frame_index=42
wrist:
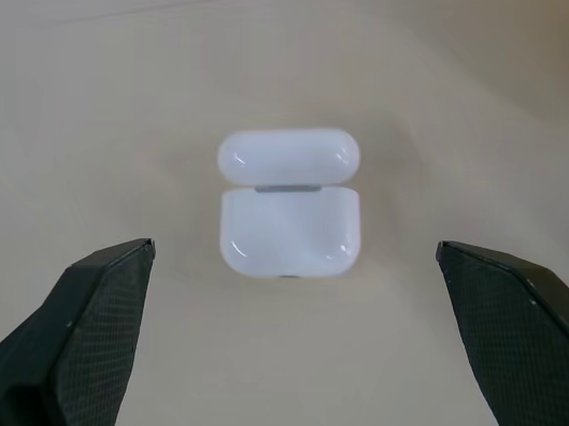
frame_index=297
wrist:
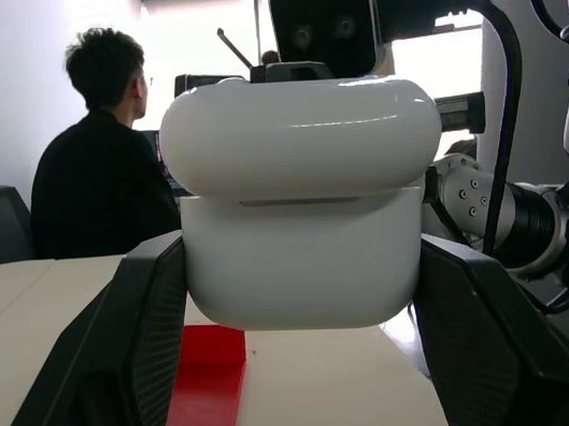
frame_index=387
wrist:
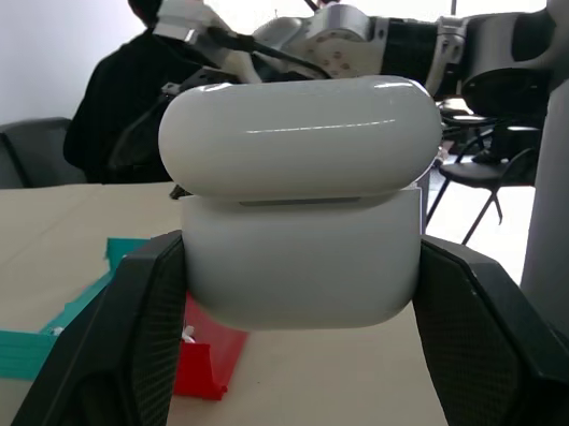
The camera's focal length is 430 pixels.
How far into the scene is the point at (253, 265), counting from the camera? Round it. 9 centimeters
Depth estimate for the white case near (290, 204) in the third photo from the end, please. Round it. 17 centimeters
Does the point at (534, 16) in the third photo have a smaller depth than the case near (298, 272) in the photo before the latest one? no
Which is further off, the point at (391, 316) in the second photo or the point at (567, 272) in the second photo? the point at (567, 272) in the second photo
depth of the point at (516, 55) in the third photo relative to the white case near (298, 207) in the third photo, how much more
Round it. 22 centimeters
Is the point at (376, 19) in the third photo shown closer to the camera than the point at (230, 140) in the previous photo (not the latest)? no
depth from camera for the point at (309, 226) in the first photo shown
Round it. 17 centimeters
